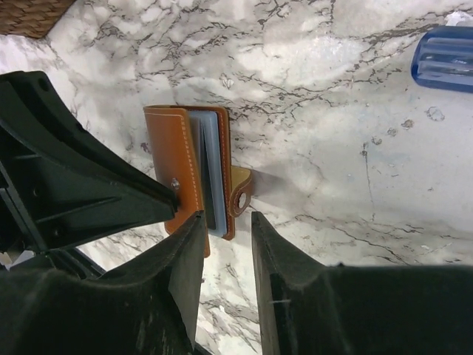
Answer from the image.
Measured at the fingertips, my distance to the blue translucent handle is 11.3 cm.
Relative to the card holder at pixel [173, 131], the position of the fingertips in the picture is lower.
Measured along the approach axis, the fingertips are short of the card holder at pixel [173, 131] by 6.7 cm.
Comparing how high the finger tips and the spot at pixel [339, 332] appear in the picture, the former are higher.
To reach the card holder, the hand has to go left.
